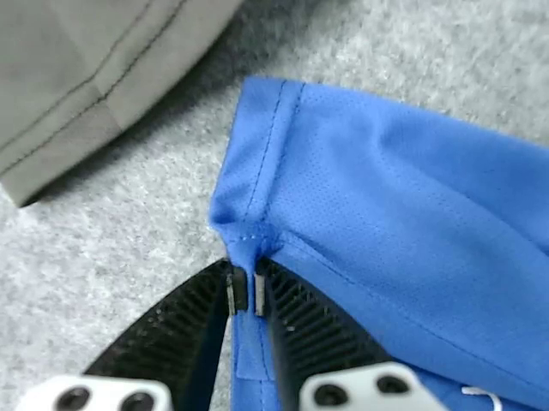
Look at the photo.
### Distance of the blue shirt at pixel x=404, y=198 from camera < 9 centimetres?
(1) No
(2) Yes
(1)

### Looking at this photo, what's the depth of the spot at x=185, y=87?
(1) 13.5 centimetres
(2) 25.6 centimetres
(1)

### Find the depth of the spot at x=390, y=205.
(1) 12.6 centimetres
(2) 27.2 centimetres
(1)

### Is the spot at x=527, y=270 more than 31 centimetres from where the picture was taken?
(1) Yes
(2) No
(2)

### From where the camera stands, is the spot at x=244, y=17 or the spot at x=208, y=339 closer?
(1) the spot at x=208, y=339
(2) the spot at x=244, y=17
(1)

